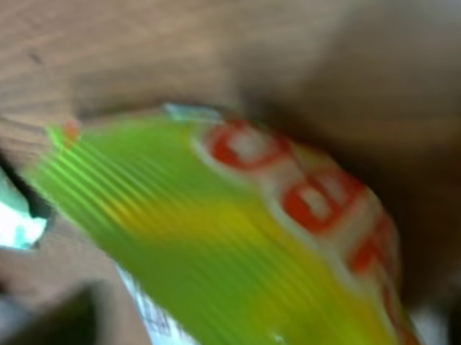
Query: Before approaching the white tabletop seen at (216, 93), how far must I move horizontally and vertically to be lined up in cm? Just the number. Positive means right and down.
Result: not in view
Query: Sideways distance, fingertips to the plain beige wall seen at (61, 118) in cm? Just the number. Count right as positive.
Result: not in the image
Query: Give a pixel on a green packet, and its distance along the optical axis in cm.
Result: (247, 240), 8.0 centimetres
